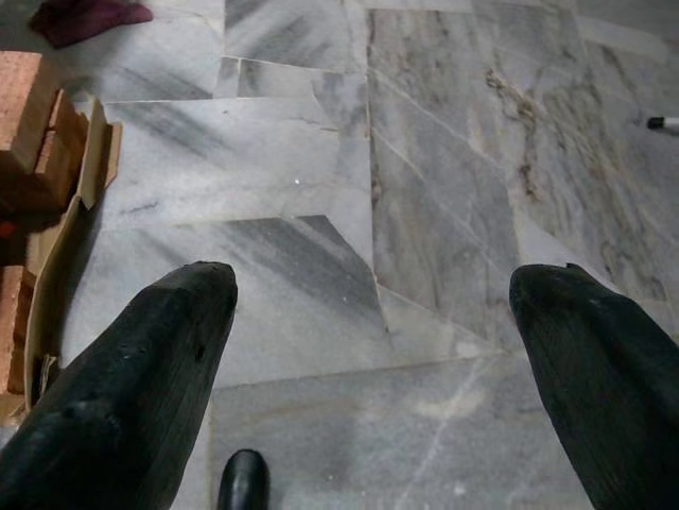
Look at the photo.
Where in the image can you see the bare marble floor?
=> x=319, y=171
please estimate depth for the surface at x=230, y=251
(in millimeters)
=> 814
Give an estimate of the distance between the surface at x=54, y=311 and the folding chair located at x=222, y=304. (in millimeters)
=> No folding chair visible.
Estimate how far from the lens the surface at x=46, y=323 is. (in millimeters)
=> 688
